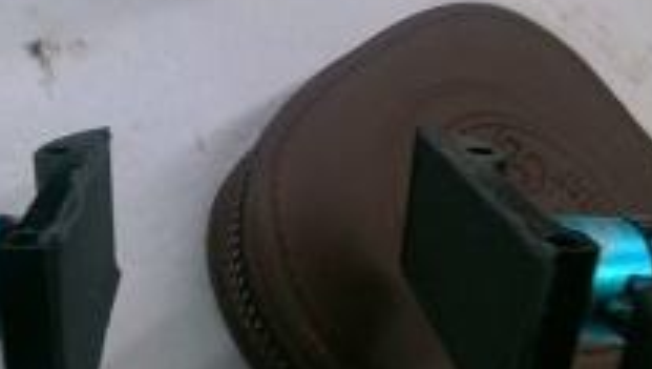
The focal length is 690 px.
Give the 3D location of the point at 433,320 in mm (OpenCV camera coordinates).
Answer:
(16, 20, 107)

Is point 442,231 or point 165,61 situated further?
point 165,61

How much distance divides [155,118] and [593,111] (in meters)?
0.098

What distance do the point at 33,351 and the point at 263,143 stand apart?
58mm

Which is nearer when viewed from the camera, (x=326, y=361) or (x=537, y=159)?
(x=326, y=361)

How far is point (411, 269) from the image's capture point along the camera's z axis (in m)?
0.116

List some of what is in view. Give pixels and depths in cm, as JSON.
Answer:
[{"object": "dark brown pouch", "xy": [341, 225], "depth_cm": 11.6}]

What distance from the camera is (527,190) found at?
0.132 meters

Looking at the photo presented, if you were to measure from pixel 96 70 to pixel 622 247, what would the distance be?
0.104m

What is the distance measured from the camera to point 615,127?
0.548 feet

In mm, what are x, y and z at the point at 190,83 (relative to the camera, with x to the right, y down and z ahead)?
(-31, -23, 151)

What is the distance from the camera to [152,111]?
0.466 ft

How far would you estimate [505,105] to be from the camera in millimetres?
152

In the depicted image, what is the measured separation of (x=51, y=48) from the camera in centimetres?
13.8

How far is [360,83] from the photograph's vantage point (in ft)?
0.445

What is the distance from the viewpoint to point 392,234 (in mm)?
120

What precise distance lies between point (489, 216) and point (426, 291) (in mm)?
30
